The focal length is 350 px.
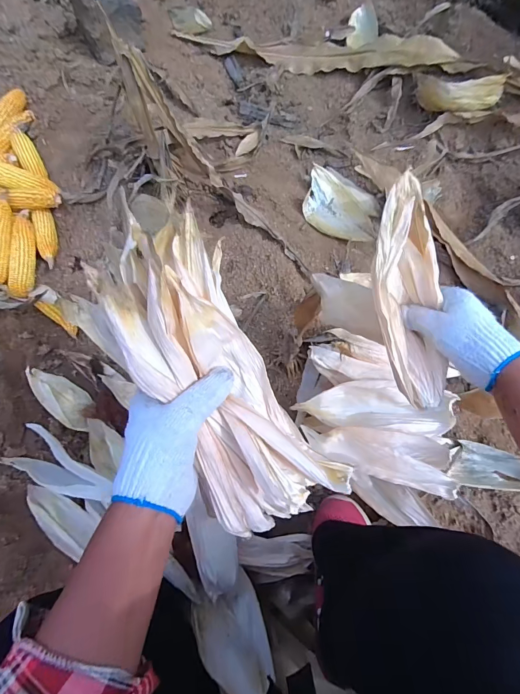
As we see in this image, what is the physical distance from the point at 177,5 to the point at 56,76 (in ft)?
1.520

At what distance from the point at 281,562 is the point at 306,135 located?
0.960m

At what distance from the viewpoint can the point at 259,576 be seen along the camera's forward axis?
582 millimetres

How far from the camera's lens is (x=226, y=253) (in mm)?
736

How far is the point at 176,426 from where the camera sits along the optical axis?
27.0 centimetres

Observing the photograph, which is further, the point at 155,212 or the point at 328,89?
the point at 328,89

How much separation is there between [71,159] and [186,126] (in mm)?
316

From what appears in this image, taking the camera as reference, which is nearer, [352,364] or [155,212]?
[352,364]

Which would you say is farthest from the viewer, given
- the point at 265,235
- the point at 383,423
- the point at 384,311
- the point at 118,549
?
the point at 265,235

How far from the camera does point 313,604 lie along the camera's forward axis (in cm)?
56.4

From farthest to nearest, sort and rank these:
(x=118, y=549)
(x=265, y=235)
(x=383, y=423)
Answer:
(x=265, y=235)
(x=383, y=423)
(x=118, y=549)

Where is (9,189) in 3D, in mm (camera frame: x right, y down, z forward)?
(-560, -352, 792)

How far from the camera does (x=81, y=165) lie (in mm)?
822

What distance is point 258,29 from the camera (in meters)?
1.002

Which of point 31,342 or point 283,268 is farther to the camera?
point 31,342

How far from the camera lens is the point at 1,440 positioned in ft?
2.102

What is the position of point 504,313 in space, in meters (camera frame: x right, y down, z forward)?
(0.492, -0.068, 0.712)

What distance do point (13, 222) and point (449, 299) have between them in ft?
2.917

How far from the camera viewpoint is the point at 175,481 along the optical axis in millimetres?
269

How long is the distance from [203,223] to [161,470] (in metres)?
0.615

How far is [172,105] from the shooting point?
893 mm

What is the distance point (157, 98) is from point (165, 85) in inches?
16.78

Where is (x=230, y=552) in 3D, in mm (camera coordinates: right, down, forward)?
(-47, 322, 554)
